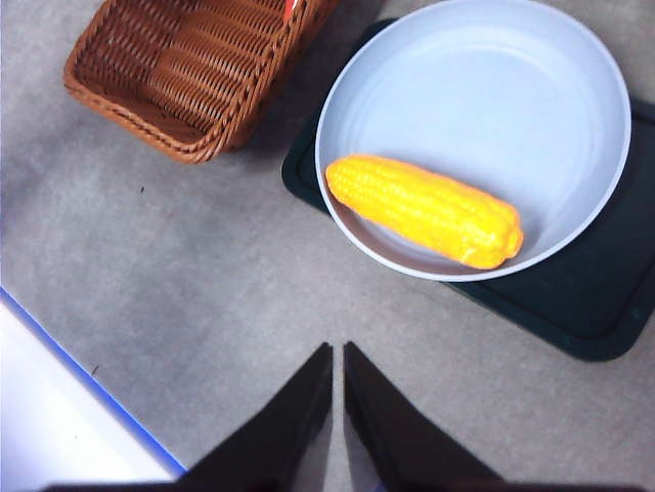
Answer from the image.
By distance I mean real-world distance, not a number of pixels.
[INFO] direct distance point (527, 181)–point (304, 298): 6.9 inches.
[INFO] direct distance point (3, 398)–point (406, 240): 15.0 inches.
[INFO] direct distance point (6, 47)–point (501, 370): 24.9 inches.
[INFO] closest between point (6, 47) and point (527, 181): Point (527, 181).
